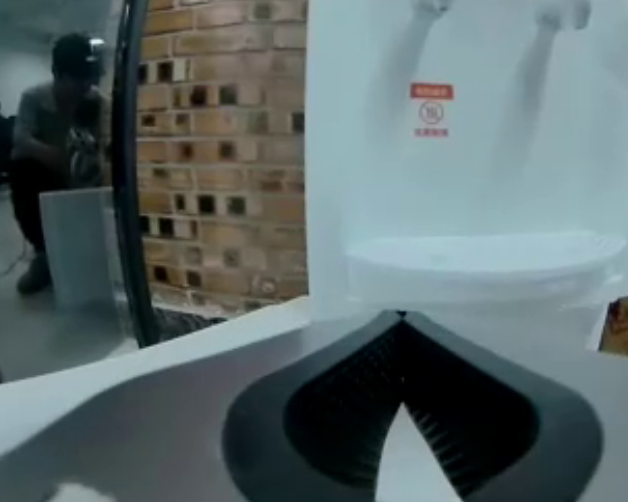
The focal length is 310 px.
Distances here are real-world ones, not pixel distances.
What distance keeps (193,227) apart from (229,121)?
259 millimetres

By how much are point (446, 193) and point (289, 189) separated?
46.5 cm

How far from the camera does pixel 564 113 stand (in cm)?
18.4

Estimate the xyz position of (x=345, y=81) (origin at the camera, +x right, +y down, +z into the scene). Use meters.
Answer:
(0.018, -0.115, 0.193)

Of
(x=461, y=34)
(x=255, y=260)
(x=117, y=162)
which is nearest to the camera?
(x=461, y=34)

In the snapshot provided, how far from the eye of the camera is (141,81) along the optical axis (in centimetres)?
65.6

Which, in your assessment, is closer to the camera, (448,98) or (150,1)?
(448,98)

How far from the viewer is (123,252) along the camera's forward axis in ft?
1.96

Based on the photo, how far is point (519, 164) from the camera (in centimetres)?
20.8

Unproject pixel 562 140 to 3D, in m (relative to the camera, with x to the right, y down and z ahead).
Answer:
(0.203, -0.082, 0.192)

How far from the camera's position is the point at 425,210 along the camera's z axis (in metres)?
0.23

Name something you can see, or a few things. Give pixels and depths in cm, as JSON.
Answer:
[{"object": "dispenser", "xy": [473, 84], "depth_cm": 19.3}]

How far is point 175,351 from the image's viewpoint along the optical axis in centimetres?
22.6

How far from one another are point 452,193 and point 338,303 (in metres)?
0.12

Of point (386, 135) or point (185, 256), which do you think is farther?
point (185, 256)

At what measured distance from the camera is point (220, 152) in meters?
0.67

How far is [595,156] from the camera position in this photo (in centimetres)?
18.9

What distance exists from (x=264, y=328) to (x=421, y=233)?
0.465 ft
